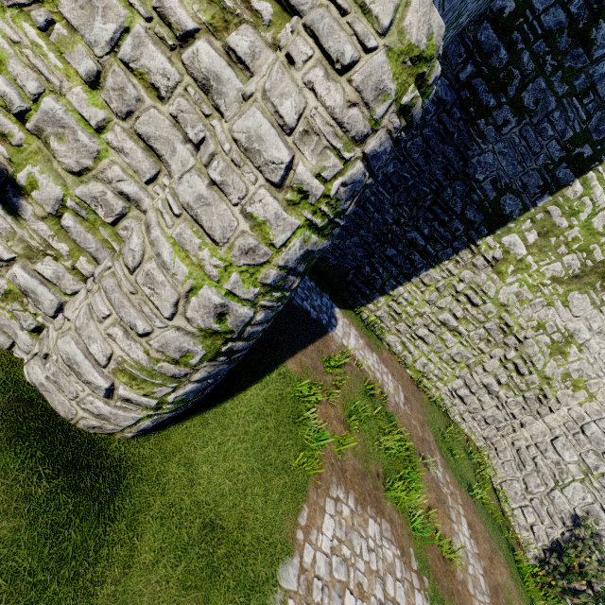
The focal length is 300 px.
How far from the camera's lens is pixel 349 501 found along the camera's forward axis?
6082 millimetres

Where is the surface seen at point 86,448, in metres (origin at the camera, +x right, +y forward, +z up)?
(-2.64, 3.69, -1.78)

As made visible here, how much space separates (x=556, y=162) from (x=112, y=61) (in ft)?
41.6

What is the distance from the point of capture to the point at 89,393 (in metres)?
3.51

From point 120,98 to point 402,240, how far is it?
10.1m

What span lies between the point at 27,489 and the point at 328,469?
4.81m

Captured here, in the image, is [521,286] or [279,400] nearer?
[279,400]

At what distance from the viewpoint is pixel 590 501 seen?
11.1m

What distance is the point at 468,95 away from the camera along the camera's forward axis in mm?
9625

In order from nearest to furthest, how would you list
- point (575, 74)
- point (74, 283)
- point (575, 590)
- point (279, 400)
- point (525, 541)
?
point (74, 283), point (279, 400), point (575, 74), point (575, 590), point (525, 541)

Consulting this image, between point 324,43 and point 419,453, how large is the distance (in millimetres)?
10096

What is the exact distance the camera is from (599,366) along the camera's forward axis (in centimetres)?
1291

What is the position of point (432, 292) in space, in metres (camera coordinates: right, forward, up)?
(5.18, 12.05, 0.40)

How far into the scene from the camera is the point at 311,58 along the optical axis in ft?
8.32

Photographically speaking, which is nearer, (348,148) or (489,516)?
(348,148)

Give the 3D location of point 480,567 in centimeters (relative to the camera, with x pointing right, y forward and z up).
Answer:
(486, 825, -723)

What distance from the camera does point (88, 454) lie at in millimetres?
3668

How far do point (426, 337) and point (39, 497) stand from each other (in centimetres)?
1241

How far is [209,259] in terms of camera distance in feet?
9.58

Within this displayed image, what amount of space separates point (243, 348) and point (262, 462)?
246 cm

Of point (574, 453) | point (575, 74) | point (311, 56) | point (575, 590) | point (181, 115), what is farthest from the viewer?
point (574, 453)

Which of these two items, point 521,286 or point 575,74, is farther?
point 521,286

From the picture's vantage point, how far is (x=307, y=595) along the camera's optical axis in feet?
14.3
